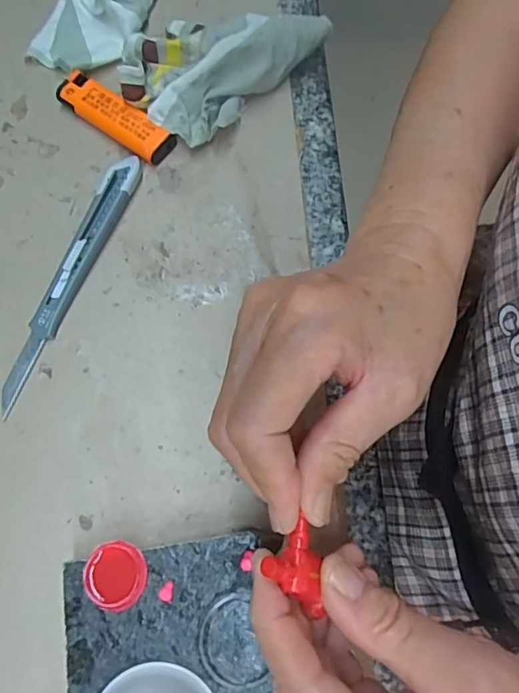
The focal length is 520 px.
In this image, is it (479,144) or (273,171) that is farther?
(273,171)

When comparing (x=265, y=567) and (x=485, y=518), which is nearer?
(x=265, y=567)

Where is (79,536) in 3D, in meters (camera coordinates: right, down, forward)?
(-0.089, 0.093, 0.258)

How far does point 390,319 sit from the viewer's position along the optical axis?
180mm

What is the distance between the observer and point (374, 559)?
0.856ft

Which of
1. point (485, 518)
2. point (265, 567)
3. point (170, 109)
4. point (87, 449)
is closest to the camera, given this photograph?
point (265, 567)

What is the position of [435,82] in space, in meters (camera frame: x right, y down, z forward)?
(0.088, -0.133, 0.263)

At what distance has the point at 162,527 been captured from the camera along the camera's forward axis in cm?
25.9

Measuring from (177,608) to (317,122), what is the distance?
294 millimetres

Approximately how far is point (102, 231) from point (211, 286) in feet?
0.23

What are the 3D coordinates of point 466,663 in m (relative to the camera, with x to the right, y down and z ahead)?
(0.063, 0.096, 0.159)

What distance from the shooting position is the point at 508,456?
0.22 m

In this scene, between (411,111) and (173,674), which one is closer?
(173,674)

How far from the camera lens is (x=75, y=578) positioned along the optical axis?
0.24 meters

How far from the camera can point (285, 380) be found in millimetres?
162

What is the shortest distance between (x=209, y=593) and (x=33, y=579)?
88 mm

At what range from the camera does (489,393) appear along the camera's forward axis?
0.758ft

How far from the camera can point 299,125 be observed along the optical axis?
1.119ft

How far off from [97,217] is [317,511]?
21.3cm

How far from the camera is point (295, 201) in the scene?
318 millimetres

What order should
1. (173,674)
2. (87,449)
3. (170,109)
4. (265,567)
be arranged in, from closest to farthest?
(265,567), (173,674), (87,449), (170,109)

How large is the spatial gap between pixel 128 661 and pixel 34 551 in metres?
0.07

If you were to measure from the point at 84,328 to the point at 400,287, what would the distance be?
0.18 meters
